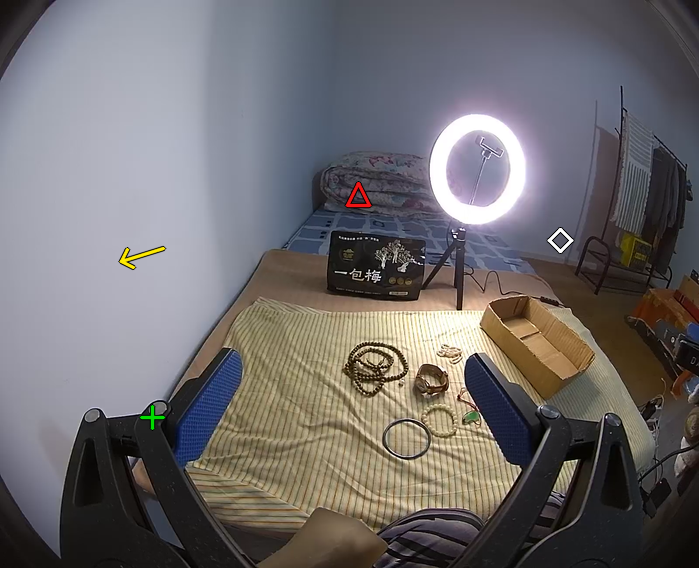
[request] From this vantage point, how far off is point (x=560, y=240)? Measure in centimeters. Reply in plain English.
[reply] Somewhere near 179 cm.
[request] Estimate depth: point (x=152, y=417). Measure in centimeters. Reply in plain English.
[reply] 6 cm.
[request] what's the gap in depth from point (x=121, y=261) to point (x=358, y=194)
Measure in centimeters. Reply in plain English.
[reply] Looks like 108 cm.
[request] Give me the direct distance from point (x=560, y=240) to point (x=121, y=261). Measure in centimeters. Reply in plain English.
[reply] Roughly 264 cm in a straight line.
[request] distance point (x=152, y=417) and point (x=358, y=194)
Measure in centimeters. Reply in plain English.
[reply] Estimated: 137 cm.
